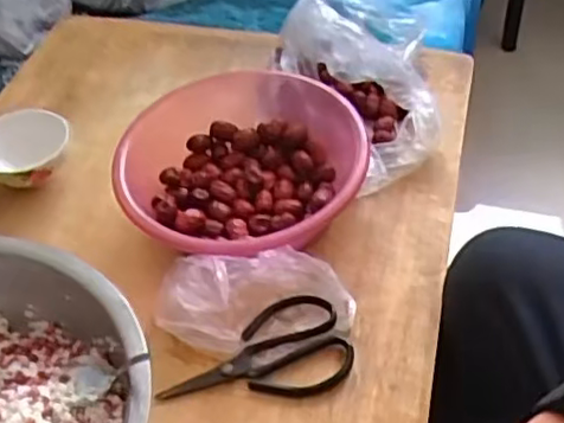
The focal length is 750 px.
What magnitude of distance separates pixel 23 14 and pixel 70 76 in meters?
0.177

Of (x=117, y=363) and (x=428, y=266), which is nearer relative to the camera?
(x=117, y=363)

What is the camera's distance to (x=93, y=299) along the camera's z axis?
58.6cm

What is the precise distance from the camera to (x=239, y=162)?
75.4 centimetres

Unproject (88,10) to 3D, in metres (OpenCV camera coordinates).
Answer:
(-0.273, -0.284, 1.047)

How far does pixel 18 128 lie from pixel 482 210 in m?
1.967

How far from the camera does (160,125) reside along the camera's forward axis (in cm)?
75.0

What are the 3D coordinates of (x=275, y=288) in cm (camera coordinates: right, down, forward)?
(-0.6, 6.6, 64.6)

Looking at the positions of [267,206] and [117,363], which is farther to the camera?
[267,206]

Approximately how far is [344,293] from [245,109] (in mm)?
244

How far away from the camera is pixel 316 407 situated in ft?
1.929

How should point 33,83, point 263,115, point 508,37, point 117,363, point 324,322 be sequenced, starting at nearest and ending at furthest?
1. point 117,363
2. point 324,322
3. point 263,115
4. point 33,83
5. point 508,37

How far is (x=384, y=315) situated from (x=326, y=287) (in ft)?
0.181

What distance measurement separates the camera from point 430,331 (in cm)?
63.2

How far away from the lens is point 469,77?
2.790 ft

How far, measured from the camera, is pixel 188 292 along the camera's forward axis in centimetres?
64.2

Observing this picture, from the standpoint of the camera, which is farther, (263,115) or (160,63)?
(160,63)

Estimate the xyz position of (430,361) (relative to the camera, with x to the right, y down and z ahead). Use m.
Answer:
(0.120, 0.122, 0.610)

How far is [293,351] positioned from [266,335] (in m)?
0.028

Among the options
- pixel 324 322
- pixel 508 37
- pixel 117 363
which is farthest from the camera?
pixel 508 37

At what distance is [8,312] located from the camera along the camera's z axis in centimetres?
63.2

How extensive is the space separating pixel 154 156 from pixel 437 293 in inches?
11.90

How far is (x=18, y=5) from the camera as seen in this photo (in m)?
0.985
